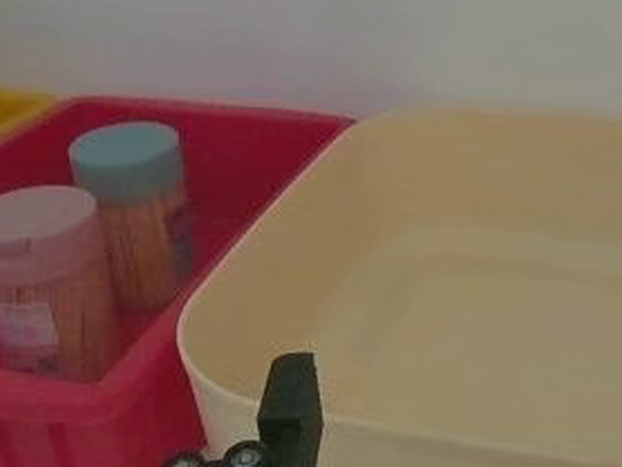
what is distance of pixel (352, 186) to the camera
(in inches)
It's roughly 17.7 in from the lens.
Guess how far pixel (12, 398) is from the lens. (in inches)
Looks like 11.7 in.
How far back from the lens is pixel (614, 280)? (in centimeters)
Close to 44.4 cm.
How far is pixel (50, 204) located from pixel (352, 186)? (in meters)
Around 0.143 m.
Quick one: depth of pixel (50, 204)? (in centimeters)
That's 38.5 cm.
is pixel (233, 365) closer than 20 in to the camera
Yes.
